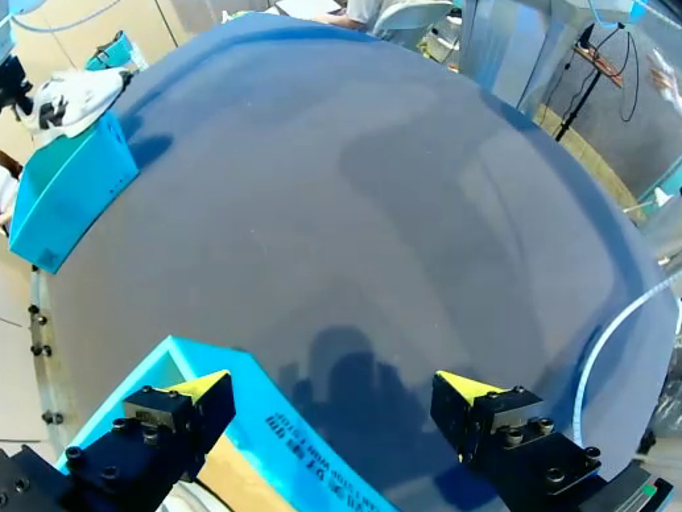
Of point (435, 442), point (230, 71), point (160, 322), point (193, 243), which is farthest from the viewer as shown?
point (230, 71)

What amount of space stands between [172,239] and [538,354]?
1.702 ft

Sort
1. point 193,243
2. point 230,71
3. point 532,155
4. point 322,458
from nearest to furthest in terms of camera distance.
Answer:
point 322,458, point 193,243, point 532,155, point 230,71

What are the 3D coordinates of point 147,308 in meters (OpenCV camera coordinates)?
(-0.269, 0.069, 0.315)

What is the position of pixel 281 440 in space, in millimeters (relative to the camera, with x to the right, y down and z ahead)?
(-44, 137, 173)

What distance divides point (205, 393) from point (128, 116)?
0.82m

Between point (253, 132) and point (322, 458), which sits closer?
point (322, 458)

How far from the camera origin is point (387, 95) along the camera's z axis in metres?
0.45

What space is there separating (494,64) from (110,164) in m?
0.99

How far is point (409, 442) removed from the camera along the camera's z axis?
241 mm

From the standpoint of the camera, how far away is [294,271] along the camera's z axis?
32.3cm

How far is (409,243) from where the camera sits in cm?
32.9

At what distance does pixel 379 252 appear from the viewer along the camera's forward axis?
326mm

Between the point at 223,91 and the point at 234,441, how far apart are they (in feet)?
2.06

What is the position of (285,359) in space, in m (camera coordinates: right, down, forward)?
(-0.060, 0.112, 0.284)

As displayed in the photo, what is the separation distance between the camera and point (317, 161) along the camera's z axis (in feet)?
1.27

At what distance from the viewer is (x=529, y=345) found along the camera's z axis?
10.64 inches

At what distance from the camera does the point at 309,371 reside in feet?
0.91

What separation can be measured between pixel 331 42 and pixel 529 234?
2.042 ft

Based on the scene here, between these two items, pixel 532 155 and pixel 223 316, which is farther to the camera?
pixel 532 155

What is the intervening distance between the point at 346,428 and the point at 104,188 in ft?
1.82

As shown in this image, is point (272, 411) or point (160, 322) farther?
point (160, 322)

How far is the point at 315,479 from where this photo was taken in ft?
0.51
